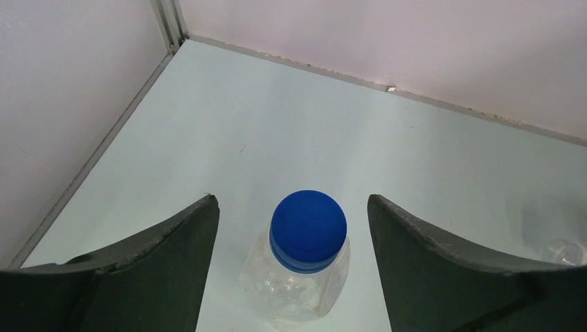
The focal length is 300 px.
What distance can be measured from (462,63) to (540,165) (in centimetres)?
18.7

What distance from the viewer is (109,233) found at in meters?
0.33

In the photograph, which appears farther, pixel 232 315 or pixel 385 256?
pixel 232 315

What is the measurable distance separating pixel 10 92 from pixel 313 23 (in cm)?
36.6

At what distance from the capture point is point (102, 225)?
33.2 cm

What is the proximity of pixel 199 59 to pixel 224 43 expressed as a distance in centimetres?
5.7

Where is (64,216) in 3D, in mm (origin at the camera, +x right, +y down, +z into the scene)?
(-263, 57, 334)

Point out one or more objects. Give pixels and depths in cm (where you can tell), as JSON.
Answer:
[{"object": "blue cap", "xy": [308, 225], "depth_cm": 11.4}, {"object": "upright clear bottle", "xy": [294, 297]}]

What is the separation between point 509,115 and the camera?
18.71 inches

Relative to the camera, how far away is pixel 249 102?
0.44 m

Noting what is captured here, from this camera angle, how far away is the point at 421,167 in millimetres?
408

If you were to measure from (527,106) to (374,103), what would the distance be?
236 mm

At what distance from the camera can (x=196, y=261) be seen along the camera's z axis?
11.9cm

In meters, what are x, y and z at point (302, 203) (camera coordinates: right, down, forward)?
(0.003, 0.015, 0.117)

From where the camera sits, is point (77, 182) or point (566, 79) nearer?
point (77, 182)

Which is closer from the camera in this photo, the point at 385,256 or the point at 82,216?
the point at 385,256

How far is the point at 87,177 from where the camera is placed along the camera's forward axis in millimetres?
360

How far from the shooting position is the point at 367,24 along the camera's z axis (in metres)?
0.41
